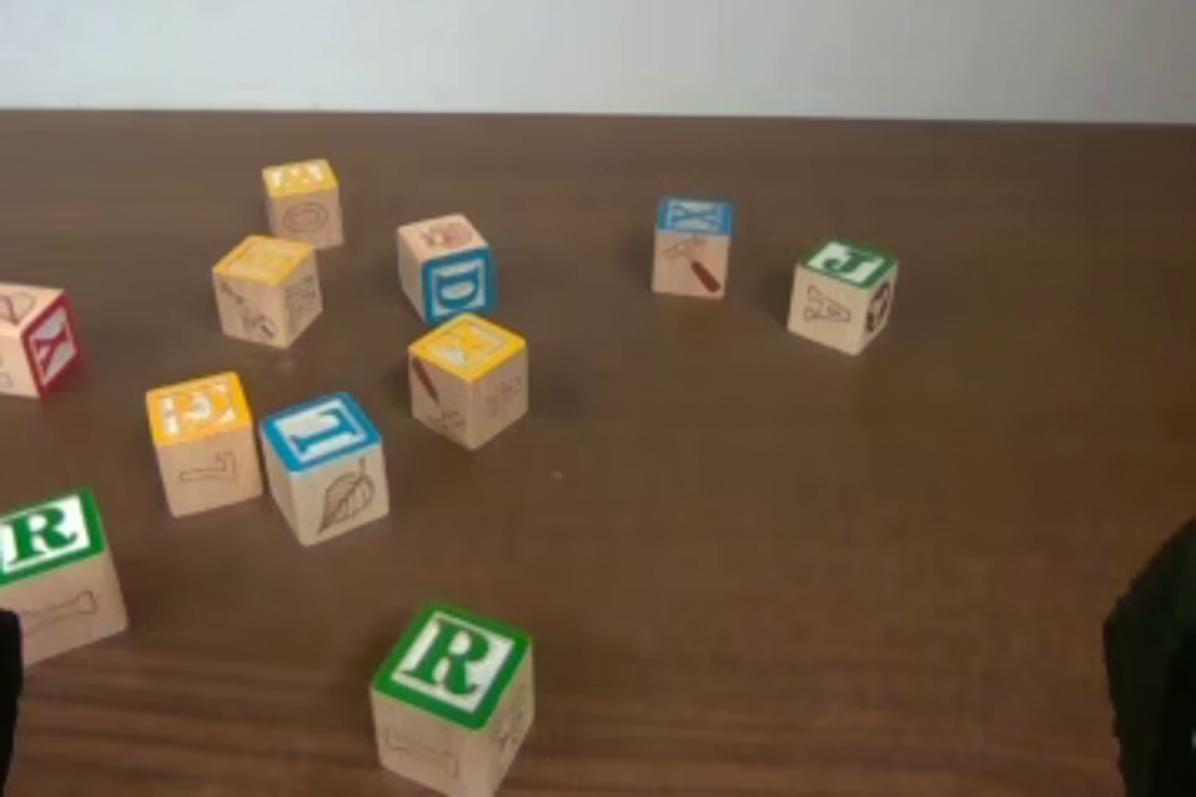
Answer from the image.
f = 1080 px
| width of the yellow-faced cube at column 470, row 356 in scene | 41 mm |
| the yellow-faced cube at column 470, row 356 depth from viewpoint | 369 mm |
